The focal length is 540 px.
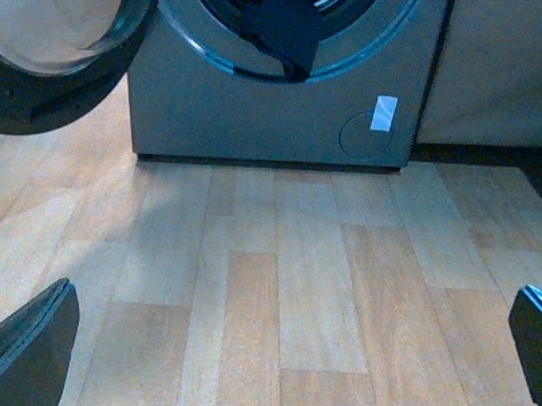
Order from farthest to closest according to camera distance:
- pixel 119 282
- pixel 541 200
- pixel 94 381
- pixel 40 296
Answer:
pixel 541 200 → pixel 119 282 → pixel 94 381 → pixel 40 296

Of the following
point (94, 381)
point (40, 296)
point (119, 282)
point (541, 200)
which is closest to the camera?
point (40, 296)

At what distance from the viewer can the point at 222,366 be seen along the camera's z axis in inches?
30.24

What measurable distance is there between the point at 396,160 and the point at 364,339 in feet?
1.605

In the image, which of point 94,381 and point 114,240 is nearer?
point 94,381

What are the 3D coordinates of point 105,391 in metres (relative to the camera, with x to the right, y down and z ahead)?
(-0.224, 0.254, 0.705)

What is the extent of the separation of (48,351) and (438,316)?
2.894 feet

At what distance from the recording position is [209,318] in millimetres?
844

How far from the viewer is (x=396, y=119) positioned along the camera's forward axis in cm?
113.2

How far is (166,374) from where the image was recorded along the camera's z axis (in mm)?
745

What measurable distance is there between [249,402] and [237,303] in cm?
18.7

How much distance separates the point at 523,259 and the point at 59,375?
3.495 feet

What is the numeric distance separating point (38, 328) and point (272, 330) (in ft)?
2.545

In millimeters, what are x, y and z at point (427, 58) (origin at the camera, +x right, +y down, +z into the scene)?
(303, -281, 1052)

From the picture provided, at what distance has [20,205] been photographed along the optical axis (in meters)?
1.020

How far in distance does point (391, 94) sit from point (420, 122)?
0.124m

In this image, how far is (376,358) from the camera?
0.812 metres

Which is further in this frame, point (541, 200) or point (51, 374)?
point (541, 200)

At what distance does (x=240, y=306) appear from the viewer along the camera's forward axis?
87.0 cm

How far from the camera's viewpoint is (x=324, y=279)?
94.3 centimetres

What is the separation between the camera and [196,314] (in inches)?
33.29

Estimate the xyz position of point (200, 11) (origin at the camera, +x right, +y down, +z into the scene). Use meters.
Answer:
(-0.133, -0.356, 0.984)
